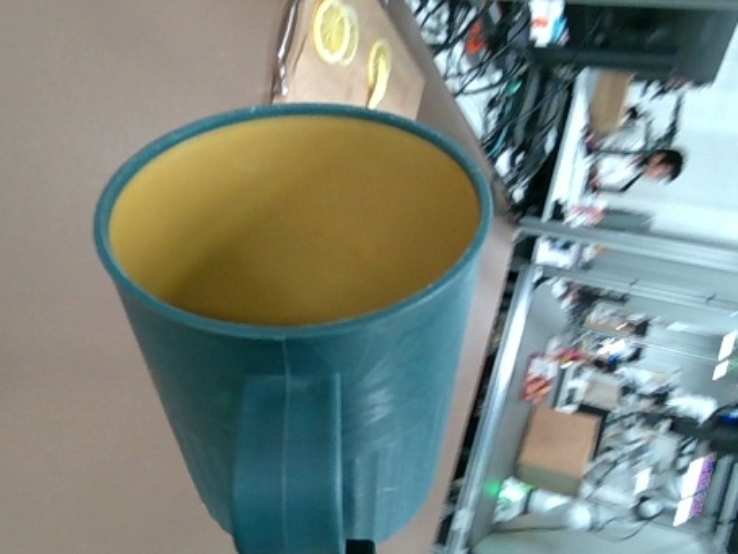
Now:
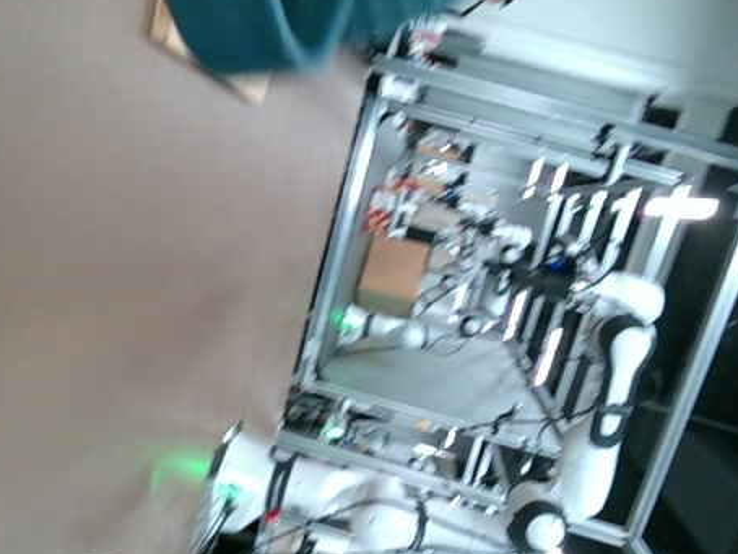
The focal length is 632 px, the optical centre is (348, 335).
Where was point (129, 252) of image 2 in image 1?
hidden
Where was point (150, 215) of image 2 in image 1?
hidden
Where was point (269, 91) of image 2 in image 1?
hidden
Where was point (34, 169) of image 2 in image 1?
hidden
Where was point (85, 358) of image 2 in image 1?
[169, 456]
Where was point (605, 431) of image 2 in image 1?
out of view
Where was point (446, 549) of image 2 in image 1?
out of view
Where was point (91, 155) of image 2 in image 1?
hidden
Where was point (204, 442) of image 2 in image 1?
out of view
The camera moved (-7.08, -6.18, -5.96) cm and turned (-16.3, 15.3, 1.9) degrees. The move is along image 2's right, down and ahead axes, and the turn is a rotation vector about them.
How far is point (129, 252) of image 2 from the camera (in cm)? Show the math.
Match in image 1: hidden, so can't triangulate
Depth by eye: about 62.8 cm
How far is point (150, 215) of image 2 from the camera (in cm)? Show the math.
Match in image 1: hidden, so can't triangulate
Depth by eye: about 65.6 cm
